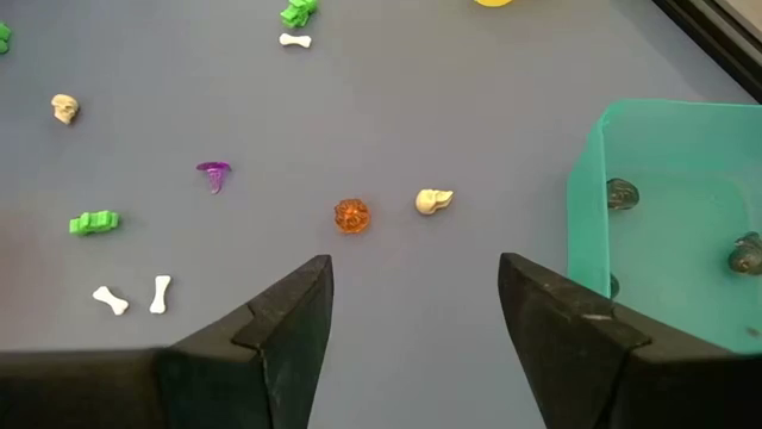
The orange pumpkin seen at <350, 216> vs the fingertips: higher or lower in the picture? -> Higher.
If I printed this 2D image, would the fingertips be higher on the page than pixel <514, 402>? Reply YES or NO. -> YES.
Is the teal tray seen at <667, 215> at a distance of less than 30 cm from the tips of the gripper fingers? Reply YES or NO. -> YES.
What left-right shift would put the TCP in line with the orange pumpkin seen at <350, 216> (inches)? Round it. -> Left: 1 in.
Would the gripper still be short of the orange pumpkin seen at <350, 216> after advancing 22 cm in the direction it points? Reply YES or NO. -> NO.
